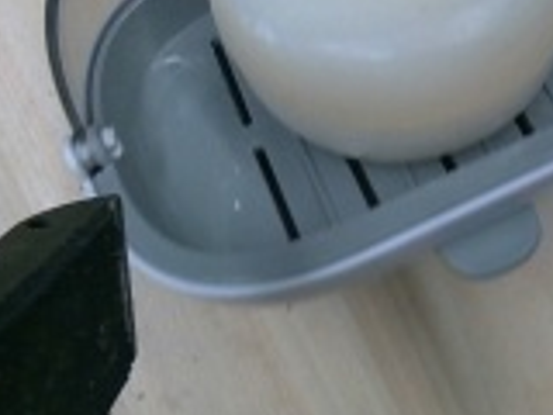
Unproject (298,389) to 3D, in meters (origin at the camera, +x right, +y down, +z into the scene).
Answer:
(0.006, 0.045, 0.190)

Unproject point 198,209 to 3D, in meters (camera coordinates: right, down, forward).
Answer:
(-0.017, 0.000, 0.179)

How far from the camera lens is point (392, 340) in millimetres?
188

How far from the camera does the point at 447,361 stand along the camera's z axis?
0.612 ft

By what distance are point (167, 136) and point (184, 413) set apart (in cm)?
6.9

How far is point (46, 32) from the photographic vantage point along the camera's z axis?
19.6 cm

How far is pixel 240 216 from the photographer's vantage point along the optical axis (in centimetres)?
17.7

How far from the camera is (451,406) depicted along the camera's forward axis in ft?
0.61

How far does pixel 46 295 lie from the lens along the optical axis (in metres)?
0.08

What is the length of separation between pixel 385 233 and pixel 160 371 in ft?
0.25

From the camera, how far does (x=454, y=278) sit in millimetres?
187

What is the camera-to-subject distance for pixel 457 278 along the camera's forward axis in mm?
186

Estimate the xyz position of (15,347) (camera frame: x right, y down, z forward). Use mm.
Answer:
(-23, 13, 72)

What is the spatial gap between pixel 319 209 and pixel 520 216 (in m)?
0.04

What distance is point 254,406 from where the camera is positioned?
192mm
